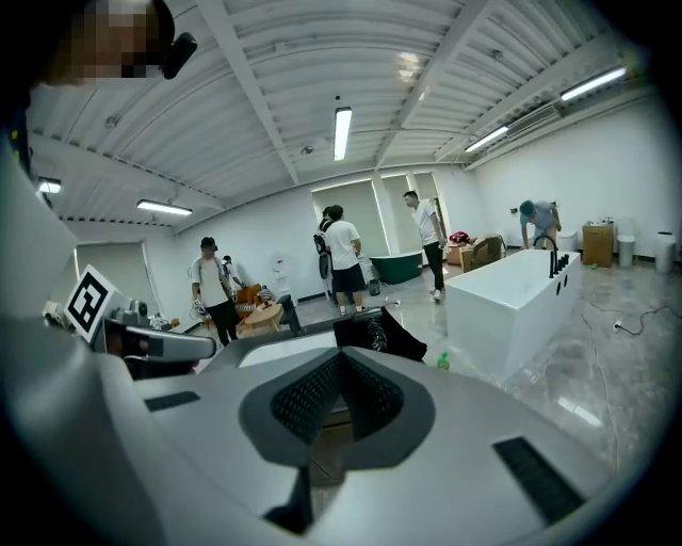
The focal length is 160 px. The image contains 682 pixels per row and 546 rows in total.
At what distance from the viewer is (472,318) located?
1002 millimetres

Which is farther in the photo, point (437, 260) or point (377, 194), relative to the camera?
point (377, 194)

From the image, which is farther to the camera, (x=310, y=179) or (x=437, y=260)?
(x=310, y=179)

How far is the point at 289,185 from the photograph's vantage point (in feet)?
11.31

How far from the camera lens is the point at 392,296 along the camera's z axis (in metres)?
2.82

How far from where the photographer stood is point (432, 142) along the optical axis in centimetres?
287.5

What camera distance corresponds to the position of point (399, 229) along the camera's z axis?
4023 mm

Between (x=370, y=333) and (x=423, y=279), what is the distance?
3.24 m

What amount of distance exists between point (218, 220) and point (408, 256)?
4.82 m

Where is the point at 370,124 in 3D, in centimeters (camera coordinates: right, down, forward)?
(49.0, -242.2, 212.8)

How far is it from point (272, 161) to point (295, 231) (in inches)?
64.89

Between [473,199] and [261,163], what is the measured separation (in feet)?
18.90

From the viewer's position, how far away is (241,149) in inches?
75.55

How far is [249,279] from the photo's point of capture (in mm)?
3716

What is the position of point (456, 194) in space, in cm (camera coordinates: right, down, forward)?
(343.1, -221.0, 391.9)

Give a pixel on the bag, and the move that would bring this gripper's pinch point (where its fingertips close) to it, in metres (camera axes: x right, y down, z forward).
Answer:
(380, 333), offset (0.130, 0.145, 0.361)

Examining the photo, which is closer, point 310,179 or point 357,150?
point 357,150

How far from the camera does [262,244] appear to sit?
3690 millimetres
